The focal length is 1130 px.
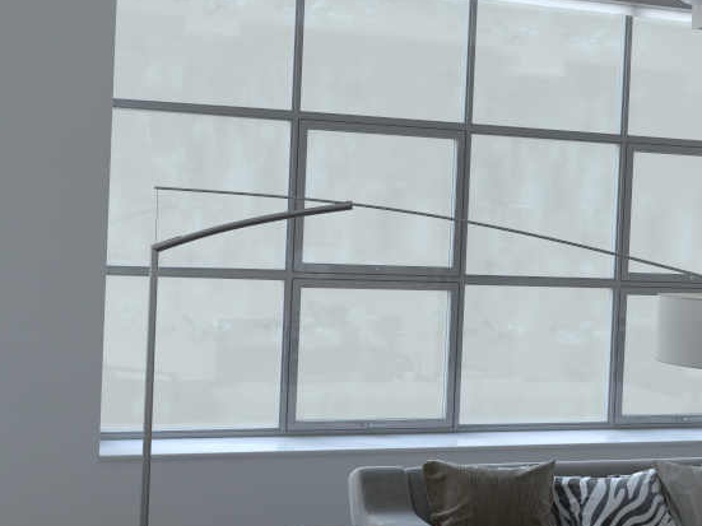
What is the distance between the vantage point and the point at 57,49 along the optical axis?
15.7ft

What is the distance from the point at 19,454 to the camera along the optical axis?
4818 mm

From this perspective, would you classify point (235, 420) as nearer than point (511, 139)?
Yes

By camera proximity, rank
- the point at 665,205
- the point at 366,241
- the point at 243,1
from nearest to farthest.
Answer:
1. the point at 243,1
2. the point at 366,241
3. the point at 665,205

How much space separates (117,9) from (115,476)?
15322mm

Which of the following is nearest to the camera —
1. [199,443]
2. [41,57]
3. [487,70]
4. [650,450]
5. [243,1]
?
[41,57]

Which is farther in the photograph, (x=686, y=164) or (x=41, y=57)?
(x=686, y=164)

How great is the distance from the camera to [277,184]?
20158 mm

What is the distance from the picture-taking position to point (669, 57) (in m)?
26.0

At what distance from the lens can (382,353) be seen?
2186cm

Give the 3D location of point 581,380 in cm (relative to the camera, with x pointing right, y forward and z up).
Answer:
(493, 2413, -250)

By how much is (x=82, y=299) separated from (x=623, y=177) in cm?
292

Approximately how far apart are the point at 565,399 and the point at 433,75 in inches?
289

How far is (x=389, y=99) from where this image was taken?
72.9ft

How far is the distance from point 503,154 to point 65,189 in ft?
61.1

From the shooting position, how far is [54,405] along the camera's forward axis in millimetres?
4848

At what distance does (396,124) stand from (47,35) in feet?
5.73

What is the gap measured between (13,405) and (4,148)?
1083 mm

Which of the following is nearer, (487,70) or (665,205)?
(487,70)

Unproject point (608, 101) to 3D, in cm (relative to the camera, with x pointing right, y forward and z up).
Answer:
(568, 2481, 357)

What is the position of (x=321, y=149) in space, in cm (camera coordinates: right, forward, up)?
(-54, 2073, 209)

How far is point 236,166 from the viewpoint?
19.9 m

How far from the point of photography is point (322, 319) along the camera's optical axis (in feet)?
67.8
